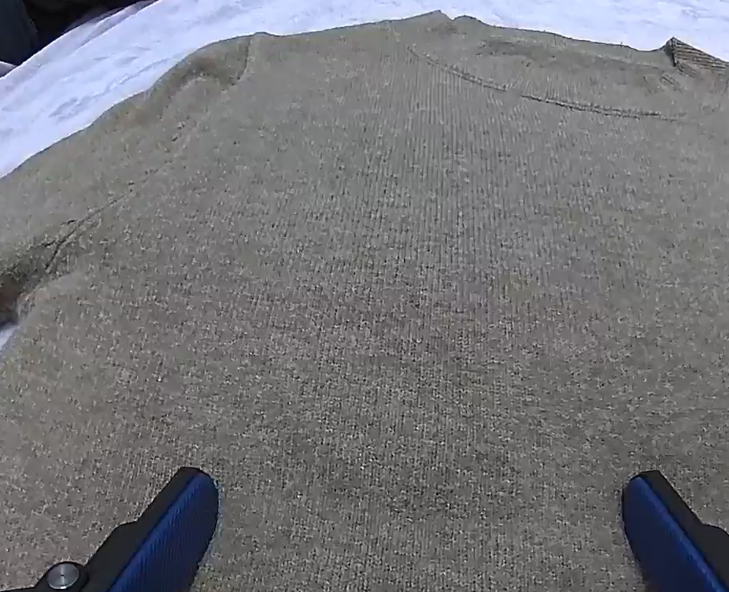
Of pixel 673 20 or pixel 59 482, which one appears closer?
pixel 59 482

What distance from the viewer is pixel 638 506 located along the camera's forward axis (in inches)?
3.17

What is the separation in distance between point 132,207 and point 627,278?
6.39 inches

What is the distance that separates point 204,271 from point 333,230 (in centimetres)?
4.1

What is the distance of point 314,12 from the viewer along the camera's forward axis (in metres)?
0.286

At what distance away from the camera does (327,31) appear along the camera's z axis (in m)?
0.237

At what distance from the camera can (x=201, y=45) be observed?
0.288 meters

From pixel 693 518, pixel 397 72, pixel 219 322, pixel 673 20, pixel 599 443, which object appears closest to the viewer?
pixel 693 518

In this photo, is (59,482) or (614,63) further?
(614,63)

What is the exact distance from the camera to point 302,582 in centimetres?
8.3

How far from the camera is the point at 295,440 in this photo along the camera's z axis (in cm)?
10.5

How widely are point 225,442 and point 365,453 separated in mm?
33

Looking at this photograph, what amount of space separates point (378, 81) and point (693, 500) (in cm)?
19.4

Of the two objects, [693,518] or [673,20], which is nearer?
[693,518]

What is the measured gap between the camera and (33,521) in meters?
0.095

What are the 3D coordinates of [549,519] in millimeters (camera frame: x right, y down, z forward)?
(37, 45, 86)

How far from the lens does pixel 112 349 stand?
0.423ft

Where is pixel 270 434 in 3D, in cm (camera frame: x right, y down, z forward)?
(-2.2, 3.1, 10.6)

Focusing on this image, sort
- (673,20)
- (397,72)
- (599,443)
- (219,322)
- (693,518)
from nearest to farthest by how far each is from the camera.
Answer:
(693,518)
(599,443)
(219,322)
(397,72)
(673,20)

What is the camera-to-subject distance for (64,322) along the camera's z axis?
13.7cm

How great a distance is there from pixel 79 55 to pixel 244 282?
1.318 ft

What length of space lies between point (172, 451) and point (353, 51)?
0.199 meters

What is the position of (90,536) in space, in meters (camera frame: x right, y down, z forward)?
(-0.067, 0.055, 0.092)
